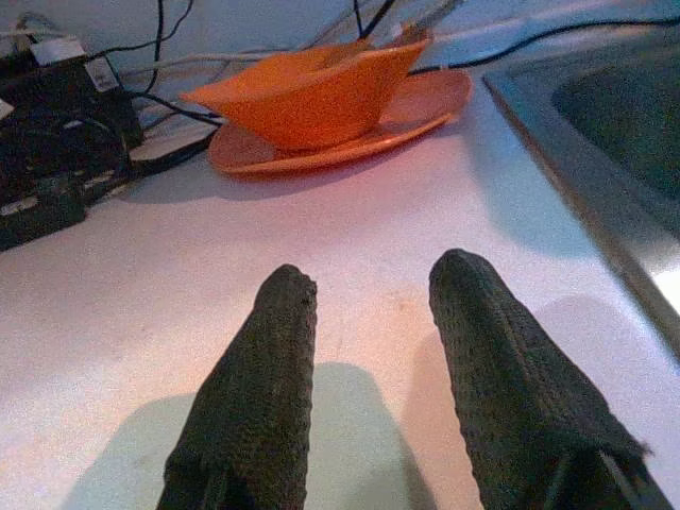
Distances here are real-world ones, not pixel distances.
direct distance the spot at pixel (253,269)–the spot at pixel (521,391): 149 millimetres
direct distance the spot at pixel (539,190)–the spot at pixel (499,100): 149 millimetres
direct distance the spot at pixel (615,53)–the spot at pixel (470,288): 387 millimetres
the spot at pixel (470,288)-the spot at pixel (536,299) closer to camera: the spot at pixel (470,288)
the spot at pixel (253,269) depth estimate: 195 millimetres
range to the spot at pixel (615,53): 356 millimetres
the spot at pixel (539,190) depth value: 194 millimetres
